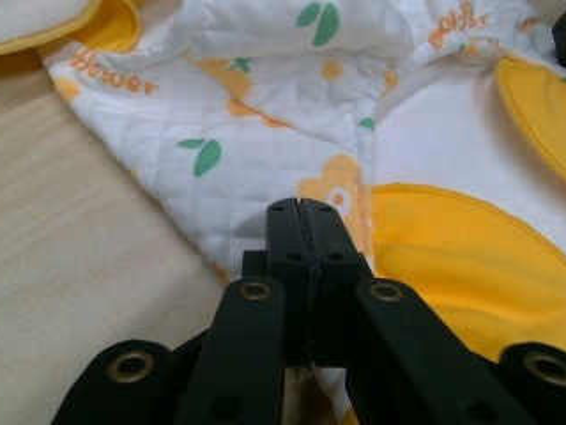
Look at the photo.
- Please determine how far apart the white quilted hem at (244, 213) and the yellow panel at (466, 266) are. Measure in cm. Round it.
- 6 cm
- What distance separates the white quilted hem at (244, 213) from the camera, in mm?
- 97 mm
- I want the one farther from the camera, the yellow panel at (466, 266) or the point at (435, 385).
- the yellow panel at (466, 266)
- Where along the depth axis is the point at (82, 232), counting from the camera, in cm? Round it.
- 11 cm
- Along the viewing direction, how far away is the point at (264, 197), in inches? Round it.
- 4 in
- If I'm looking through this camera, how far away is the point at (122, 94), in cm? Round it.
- 13 cm
